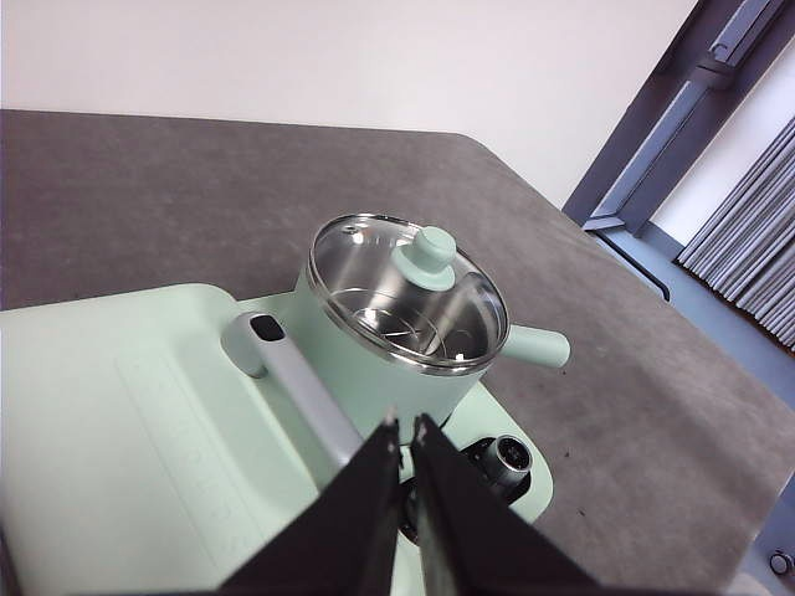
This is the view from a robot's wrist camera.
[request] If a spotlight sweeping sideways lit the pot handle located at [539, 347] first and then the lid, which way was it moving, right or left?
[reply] left
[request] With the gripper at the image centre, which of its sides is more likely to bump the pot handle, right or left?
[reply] right
